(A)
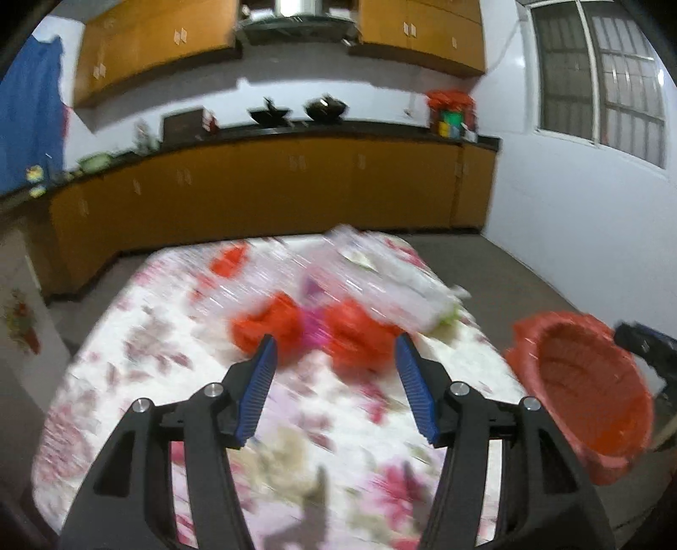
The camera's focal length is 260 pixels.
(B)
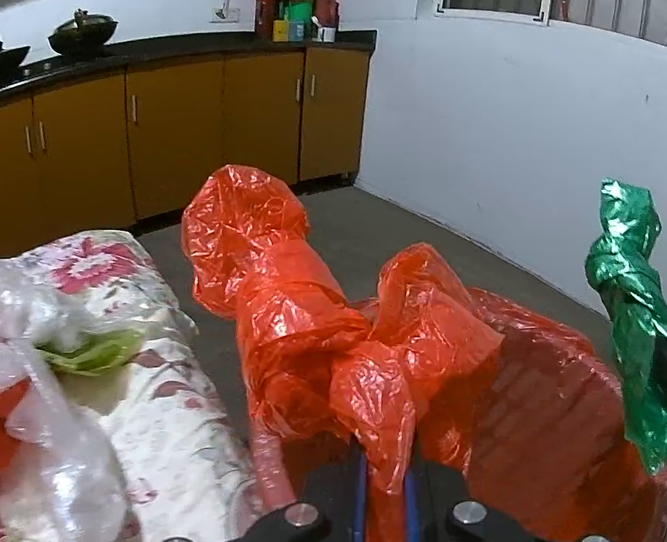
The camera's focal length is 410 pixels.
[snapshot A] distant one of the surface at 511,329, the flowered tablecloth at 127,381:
the surface at 511,329
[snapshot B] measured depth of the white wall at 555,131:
125 cm
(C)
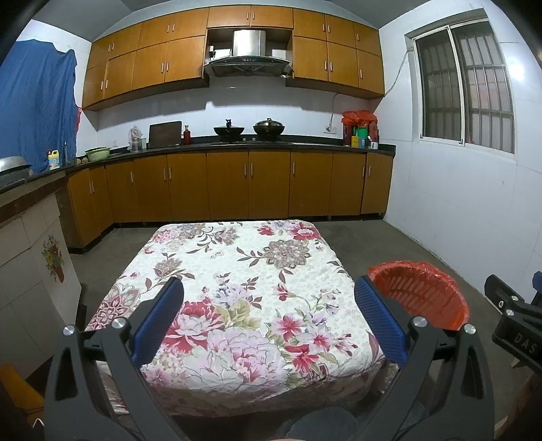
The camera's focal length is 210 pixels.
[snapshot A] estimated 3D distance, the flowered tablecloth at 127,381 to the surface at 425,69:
269 cm
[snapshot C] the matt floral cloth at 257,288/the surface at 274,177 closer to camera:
the matt floral cloth at 257,288
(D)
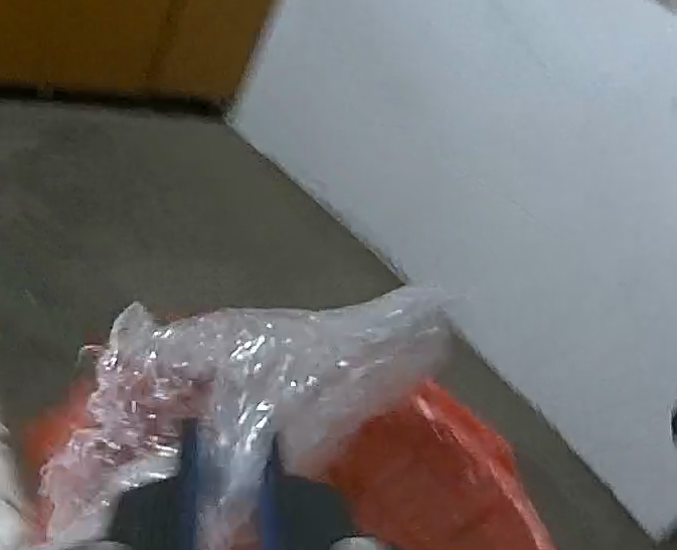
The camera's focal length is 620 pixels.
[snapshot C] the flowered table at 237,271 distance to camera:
47 cm
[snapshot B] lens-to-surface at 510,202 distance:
149 cm
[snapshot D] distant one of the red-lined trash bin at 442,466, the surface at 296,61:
the surface at 296,61
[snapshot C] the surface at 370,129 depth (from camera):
208 cm
